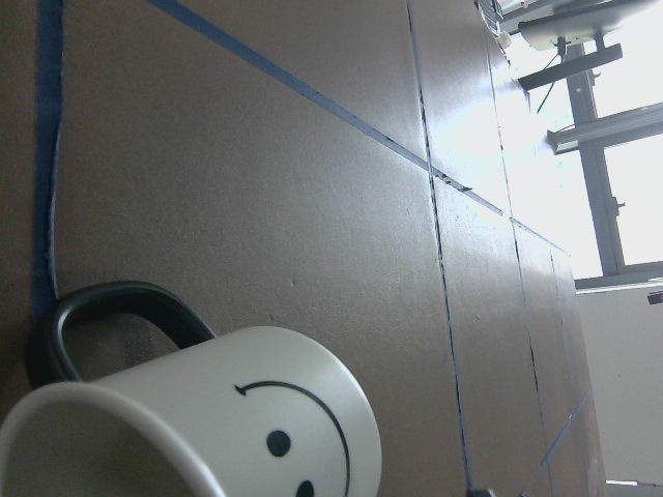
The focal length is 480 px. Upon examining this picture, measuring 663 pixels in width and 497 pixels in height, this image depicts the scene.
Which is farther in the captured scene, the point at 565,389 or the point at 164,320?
the point at 565,389

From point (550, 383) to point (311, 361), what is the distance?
835 mm

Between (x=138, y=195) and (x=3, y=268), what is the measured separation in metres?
0.063

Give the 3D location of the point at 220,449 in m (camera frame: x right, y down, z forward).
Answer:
(-0.030, 0.053, 0.130)

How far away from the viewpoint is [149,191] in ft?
0.700

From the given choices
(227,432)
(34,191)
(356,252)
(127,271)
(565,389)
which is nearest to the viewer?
(227,432)

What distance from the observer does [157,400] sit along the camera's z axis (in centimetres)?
13.2

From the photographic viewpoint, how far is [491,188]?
2.484 ft

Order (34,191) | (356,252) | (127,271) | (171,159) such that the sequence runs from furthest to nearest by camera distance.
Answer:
(356,252) → (171,159) → (127,271) → (34,191)

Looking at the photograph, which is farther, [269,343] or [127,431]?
[269,343]

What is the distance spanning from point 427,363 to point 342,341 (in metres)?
0.144

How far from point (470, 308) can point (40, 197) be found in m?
0.485

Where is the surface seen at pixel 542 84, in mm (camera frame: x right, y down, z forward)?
(556, -442, 1272)

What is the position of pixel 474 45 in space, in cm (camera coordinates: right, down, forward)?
(24.6, -35.6, 83.0)

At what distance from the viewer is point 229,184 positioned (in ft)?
0.843

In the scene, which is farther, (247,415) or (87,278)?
(87,278)

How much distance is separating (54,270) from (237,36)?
0.178m

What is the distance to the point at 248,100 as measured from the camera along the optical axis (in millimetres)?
282

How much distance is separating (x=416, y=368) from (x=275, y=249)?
0.657 ft

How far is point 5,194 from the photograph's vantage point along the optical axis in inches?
6.48

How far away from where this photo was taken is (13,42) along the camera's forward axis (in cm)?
17.5

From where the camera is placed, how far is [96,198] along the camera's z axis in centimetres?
19.2

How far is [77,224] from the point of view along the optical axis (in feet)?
0.601
